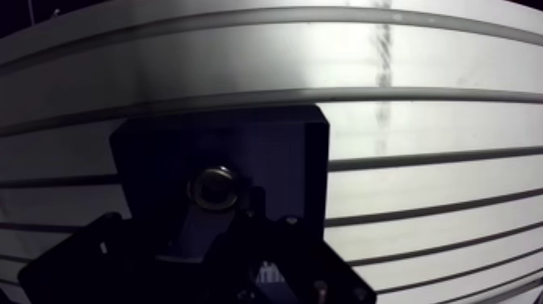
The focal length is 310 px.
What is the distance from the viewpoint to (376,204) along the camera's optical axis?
224 mm

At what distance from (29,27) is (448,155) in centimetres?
32.3

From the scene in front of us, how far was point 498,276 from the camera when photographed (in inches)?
11.35

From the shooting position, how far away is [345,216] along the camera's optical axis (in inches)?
8.99

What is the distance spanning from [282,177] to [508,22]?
206 mm

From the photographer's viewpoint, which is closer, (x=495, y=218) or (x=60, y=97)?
(x=60, y=97)

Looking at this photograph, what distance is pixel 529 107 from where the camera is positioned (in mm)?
188

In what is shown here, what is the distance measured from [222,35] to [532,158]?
285 millimetres

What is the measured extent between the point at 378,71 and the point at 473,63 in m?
0.076

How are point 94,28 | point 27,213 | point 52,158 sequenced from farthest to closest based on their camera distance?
point 27,213 > point 52,158 > point 94,28

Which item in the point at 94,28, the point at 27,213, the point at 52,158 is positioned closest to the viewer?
the point at 94,28

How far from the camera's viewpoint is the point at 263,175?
0.665 ft

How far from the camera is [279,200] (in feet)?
0.697

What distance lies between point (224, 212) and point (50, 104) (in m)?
0.150

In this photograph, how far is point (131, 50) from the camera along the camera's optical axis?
0.552ft

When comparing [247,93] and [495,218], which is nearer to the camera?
[247,93]

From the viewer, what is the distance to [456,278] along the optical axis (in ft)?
0.918

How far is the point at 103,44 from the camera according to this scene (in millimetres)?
168

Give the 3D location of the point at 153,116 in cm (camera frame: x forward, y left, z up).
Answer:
(18.3, 7.2, 2.8)

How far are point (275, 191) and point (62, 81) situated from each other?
0.168m

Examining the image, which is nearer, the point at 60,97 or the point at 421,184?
the point at 60,97

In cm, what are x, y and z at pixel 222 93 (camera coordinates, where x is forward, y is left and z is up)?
(18.3, 2.8, 4.1)

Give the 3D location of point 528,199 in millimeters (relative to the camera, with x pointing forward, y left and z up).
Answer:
(234, -269, -40)
